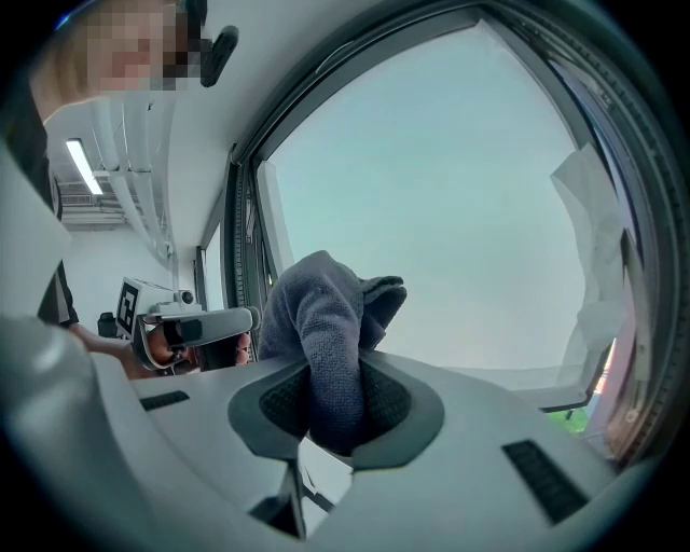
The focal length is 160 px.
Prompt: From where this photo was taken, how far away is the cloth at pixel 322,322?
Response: Somewhere near 88 millimeters.

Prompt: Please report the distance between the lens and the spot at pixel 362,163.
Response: Around 311 millimeters.

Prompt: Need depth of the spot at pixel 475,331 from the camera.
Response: It's roughly 234 millimeters from the lens.

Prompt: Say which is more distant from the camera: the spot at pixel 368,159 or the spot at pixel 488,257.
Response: My answer is the spot at pixel 368,159.

